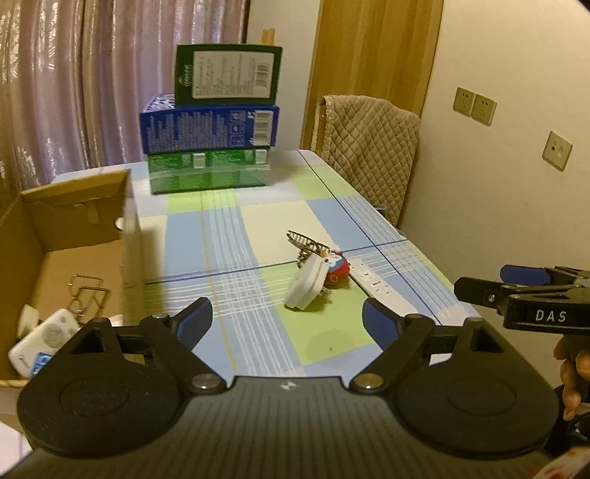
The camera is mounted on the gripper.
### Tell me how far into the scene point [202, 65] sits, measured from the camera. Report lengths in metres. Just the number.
0.415

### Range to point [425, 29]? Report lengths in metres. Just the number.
0.695

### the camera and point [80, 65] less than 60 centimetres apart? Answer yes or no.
no

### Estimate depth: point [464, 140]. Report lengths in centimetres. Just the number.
79.4

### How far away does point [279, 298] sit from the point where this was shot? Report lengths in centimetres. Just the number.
38.4

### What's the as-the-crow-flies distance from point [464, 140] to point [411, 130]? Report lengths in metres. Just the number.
0.202

